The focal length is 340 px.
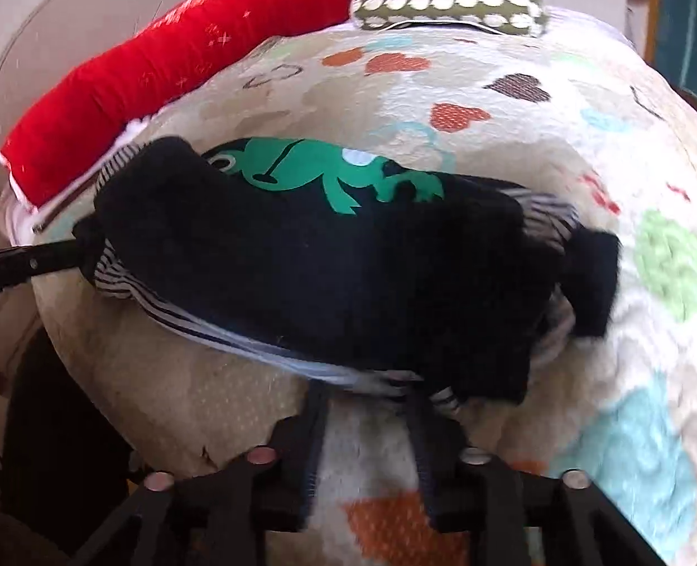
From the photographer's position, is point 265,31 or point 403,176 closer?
point 403,176

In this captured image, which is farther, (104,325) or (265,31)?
(265,31)

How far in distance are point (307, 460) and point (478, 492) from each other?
4.3 centimetres

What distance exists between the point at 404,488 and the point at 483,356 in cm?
5.8

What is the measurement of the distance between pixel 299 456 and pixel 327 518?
5.6 cm

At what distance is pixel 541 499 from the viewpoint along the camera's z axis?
2.33 inches

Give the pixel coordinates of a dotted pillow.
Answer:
(449,9)

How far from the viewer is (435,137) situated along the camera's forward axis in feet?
0.81

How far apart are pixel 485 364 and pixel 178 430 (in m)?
0.15

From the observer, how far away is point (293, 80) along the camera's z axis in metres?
0.42

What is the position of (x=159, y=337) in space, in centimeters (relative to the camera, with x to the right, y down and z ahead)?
(-11.6, 3.2, 18.6)

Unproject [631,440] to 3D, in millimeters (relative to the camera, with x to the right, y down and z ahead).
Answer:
(112, 61, 90)

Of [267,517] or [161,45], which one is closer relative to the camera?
[267,517]

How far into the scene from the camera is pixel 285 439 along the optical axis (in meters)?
0.09

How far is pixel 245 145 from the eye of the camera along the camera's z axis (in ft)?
0.84

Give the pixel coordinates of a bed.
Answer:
(678, 419)

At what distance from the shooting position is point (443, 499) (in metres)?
0.07

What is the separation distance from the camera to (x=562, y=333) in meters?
0.10

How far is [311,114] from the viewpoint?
319 millimetres
